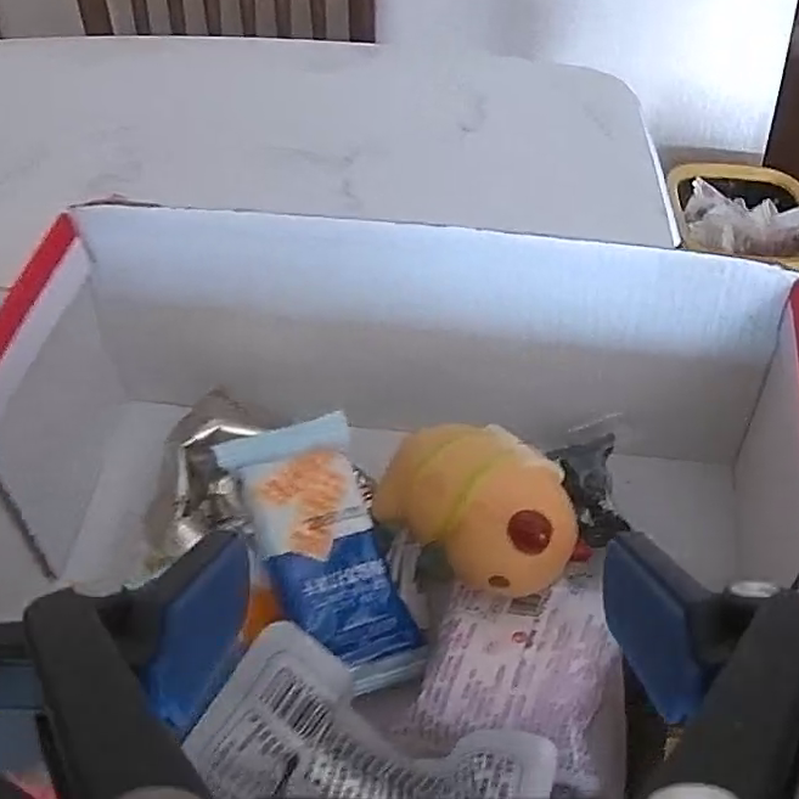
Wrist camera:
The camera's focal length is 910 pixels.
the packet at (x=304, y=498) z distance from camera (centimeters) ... 29.5
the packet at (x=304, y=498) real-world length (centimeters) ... 9.4
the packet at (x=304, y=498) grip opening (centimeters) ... 3.9
